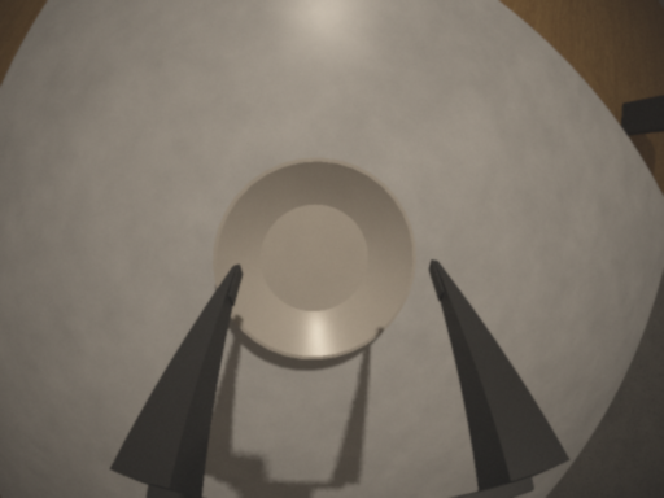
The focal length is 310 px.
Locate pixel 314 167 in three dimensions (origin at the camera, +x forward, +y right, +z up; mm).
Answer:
(220, -13, 59)

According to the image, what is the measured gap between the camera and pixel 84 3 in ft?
0.571

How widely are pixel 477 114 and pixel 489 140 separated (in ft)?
0.091

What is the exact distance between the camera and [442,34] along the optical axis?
0.242 m

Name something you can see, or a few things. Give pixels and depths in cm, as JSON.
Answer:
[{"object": "plate", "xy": [317, 257], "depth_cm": 24.6}]

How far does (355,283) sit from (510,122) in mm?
229

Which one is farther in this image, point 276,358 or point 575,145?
point 575,145

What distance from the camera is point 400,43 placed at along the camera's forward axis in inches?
9.34

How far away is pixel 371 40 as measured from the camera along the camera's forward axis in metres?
0.233

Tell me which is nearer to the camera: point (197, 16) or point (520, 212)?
point (197, 16)

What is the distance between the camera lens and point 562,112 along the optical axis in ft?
0.909

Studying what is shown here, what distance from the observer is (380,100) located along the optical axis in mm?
242

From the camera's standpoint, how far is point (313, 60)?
0.228 metres

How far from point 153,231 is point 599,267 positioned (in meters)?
0.530

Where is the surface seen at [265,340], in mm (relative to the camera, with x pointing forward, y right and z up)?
(228, -51, -70)

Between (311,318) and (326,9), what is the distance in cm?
27.5

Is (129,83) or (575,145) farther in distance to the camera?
(575,145)

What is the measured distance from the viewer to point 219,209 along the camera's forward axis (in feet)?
0.762
